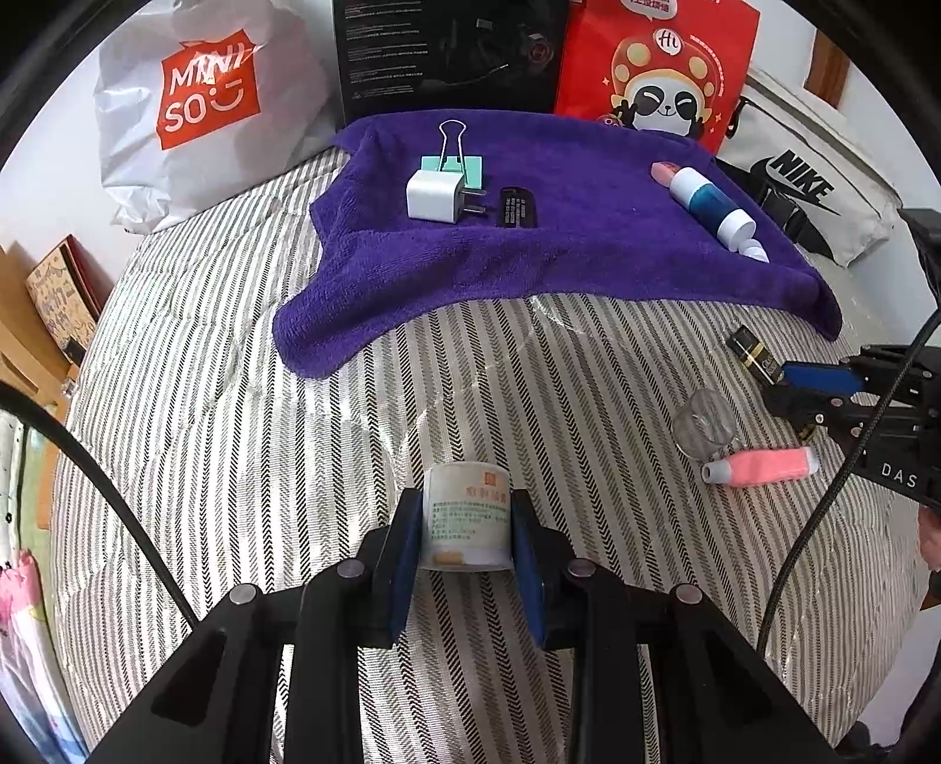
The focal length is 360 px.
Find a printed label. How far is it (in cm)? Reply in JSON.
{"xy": [467, 518], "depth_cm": 9.9}
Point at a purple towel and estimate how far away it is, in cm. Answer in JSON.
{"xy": [564, 234], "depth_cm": 14.4}
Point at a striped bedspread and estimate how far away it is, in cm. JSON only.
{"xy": [234, 441], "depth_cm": 13.4}
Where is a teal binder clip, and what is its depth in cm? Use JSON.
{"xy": [451, 161], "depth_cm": 20.2}
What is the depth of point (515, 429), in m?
0.14
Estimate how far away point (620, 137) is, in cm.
24.8
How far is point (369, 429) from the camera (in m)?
0.14
